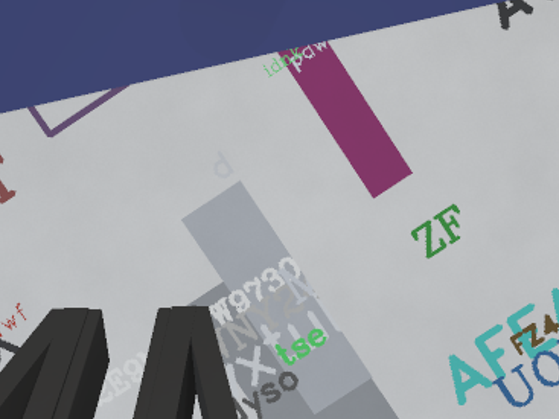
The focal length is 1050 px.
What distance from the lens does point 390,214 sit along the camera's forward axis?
403mm

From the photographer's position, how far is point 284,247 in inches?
15.98

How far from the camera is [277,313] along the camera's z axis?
0.409 meters

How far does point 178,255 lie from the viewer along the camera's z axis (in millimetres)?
407
